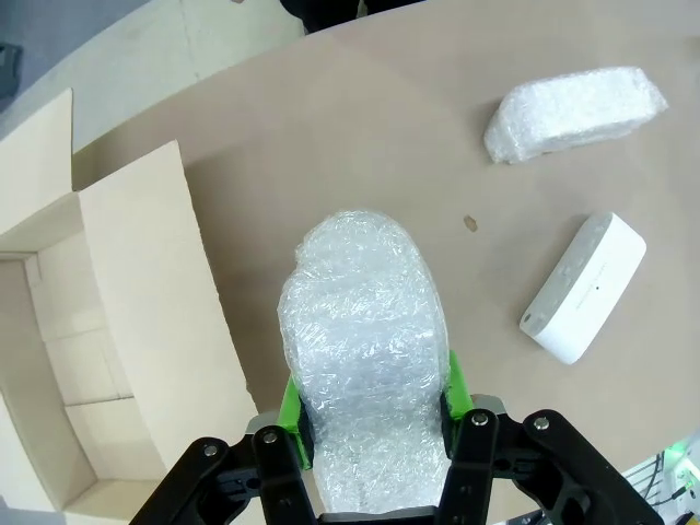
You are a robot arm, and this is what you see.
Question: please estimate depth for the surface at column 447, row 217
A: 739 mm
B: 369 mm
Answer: B: 369 mm

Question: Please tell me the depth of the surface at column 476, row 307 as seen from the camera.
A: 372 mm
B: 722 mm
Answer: A: 372 mm

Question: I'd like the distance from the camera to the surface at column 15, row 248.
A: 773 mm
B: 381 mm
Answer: B: 381 mm

